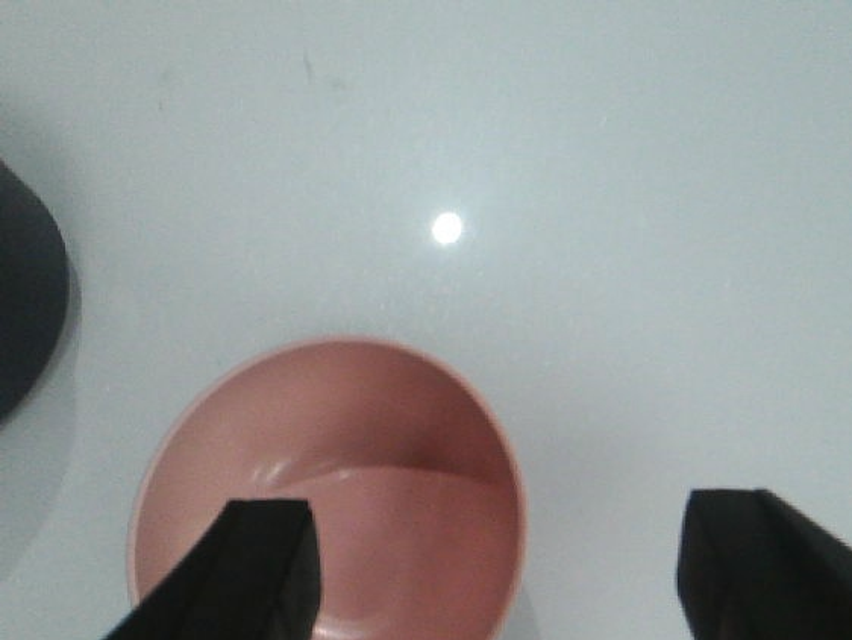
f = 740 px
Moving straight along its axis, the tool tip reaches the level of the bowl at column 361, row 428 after 0.158m.
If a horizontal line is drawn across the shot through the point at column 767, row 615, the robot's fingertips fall above it.
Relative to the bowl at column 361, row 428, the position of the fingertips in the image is lower.
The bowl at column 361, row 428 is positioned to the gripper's left.
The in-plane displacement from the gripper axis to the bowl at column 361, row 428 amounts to 0.050m left and 0.059m down.
